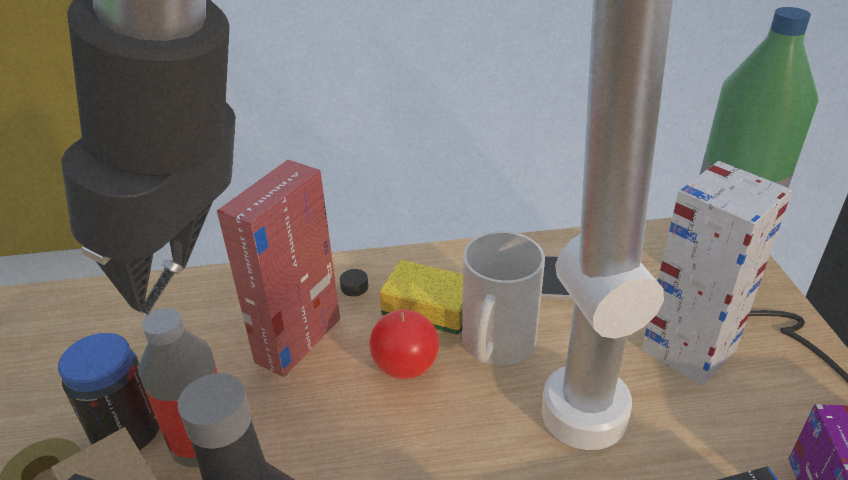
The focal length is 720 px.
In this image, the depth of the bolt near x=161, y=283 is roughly 17.7in.
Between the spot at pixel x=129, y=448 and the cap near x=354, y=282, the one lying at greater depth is the cap near x=354, y=282.
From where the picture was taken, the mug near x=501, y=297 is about 26.7in away.
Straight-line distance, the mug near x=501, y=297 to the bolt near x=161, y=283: 13.1in.
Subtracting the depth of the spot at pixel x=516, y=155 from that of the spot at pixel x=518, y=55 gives 23.4in.
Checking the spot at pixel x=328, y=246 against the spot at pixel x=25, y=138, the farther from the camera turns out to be the spot at pixel x=25, y=138.
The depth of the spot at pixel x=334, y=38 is 118.1in.
